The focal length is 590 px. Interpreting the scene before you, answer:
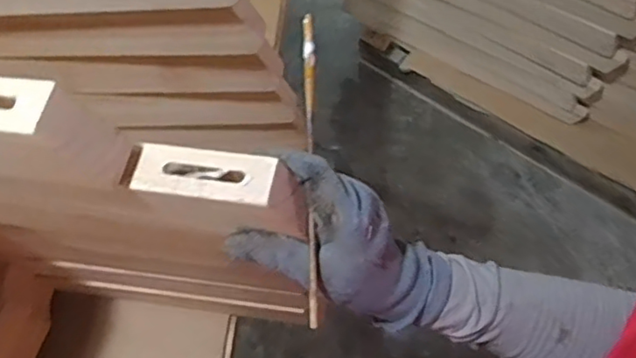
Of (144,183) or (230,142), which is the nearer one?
(144,183)

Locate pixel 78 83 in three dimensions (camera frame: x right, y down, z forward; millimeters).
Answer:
(-244, -97, 602)

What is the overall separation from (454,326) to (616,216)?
140.1 cm

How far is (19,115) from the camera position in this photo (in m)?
0.29

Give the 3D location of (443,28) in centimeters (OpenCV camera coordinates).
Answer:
(33.9, -40.4, 159.9)

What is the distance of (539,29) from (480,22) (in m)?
0.15

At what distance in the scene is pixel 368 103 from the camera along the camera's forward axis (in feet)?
6.03

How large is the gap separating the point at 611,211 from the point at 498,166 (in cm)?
31.9

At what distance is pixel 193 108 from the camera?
0.63 meters

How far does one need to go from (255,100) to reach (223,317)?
0.25 m

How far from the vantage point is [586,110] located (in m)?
1.54

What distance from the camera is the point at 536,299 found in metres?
0.41

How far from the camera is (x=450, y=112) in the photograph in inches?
68.87

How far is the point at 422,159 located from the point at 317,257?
1.41 m

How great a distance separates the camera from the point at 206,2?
0.47 m

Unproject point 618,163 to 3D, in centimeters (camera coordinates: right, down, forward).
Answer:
(81.8, -4.3, 162.6)

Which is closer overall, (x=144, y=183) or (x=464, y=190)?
(x=144, y=183)

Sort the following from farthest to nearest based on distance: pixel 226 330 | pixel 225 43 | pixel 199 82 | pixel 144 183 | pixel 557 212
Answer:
pixel 557 212
pixel 226 330
pixel 199 82
pixel 225 43
pixel 144 183

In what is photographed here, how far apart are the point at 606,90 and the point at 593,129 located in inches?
5.79

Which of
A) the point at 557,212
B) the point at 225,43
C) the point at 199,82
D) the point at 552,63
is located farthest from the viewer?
the point at 557,212

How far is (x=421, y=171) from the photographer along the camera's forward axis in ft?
5.47

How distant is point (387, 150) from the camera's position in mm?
1726

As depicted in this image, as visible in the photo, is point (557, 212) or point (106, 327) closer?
point (106, 327)
